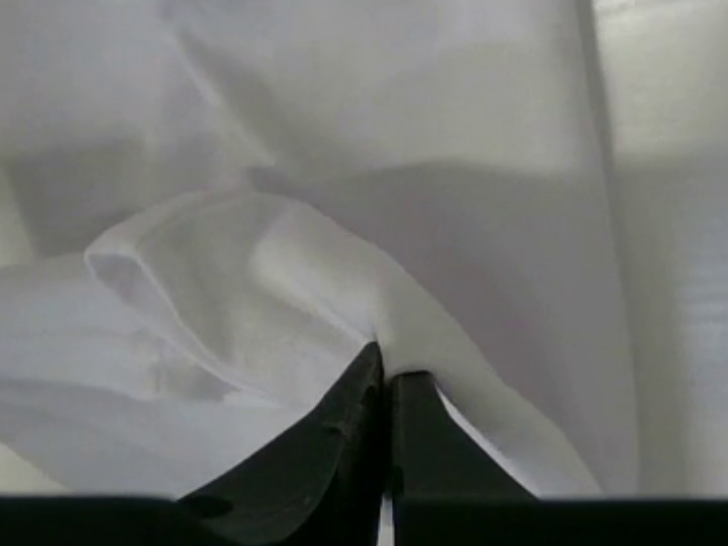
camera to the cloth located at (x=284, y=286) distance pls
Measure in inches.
About 7.0 inches
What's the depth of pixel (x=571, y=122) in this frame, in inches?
About 7.1 inches
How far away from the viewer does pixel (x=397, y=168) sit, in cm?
About 20.7 centimetres
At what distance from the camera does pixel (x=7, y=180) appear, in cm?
About 30.2 centimetres
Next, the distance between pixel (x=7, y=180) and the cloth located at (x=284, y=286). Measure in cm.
About 17.2 centimetres
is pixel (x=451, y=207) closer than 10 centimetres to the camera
No
